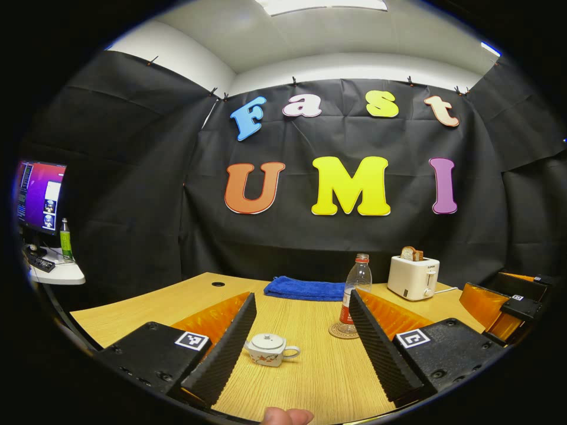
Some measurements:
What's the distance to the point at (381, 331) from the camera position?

7.0 cm

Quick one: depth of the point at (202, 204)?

89.4 cm

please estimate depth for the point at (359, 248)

68.3 cm

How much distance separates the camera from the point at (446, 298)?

37.5 cm

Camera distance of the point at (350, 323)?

31.3 cm

